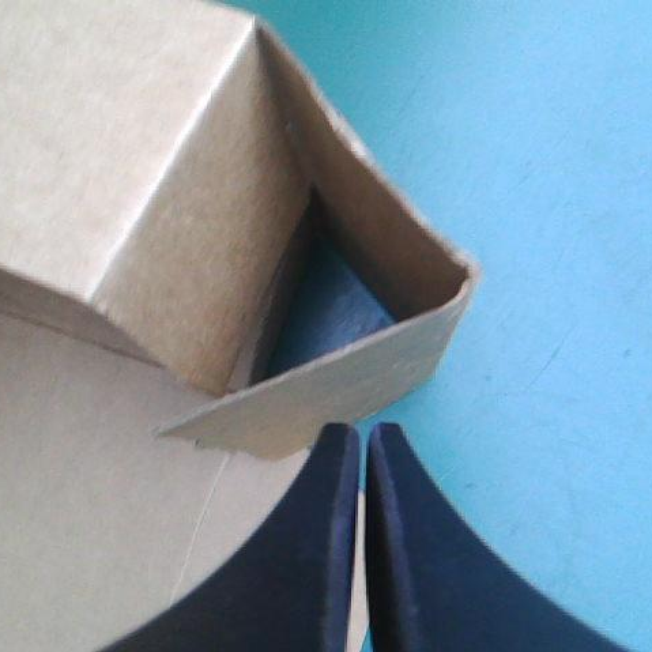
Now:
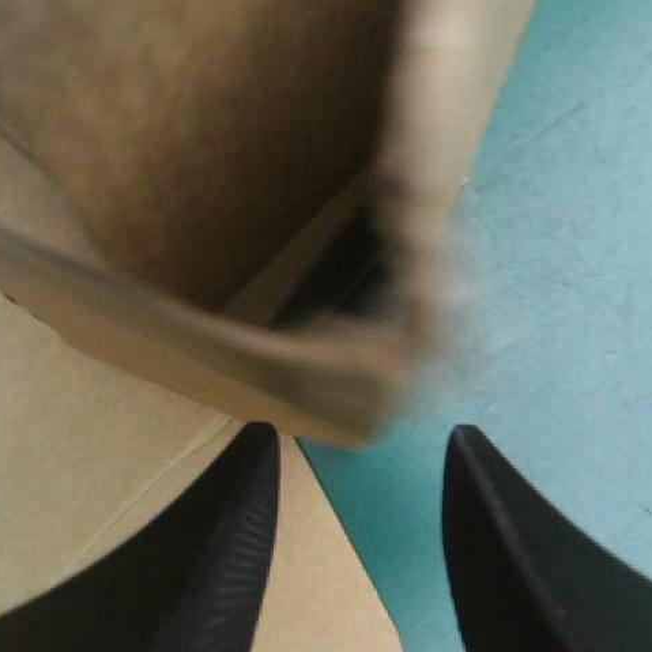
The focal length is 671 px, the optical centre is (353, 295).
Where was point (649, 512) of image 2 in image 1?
[498, 372]
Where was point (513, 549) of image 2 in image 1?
on the gripper
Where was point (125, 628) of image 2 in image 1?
on the gripper
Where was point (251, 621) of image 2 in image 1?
on the gripper
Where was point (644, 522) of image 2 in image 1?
[497, 378]
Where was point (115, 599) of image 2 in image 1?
on the gripper
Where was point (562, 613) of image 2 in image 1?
on the gripper
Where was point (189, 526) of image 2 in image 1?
on the gripper
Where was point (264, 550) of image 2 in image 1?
on the gripper
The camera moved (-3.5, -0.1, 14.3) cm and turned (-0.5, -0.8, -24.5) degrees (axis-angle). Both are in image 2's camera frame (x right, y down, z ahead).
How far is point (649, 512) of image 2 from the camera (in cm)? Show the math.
Same point in image 1: (498, 372)
Lens distortion: small
Corrected for the turn = (498, 372) rotated by (0.5, 0.8, 24.5) degrees = (463, 422)
Disparity in x = 463 - 649 = -186 px
Pixels from centre = 463 - 353 = 110 px
Depth = (focal length * move right - pixels from centre * move ahead) / disparity = (671 * (-3.5) - 110 * 14.3) / (-186) = (-2348.5 - 1573) / (-186) = -3921.5 / (-186) = 21.1 cm
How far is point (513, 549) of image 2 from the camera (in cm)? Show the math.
Same point in image 1: it moves with the camera, so can't triangulate
Estimated depth ~ 8.0 cm
